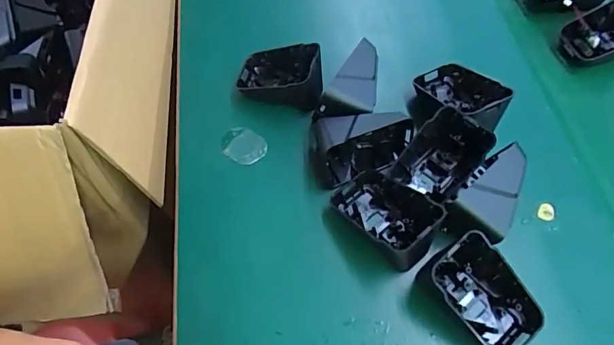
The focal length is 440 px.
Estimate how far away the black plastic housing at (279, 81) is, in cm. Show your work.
Edge pixels: (235, 85), (322, 85)
Physical size ≈ 7.1 cm
Apparent size = 322 - 235 = 87 px
Distance = focal length × physical size / apparent size = 440 × 7.1 / 87 = 35.9 cm
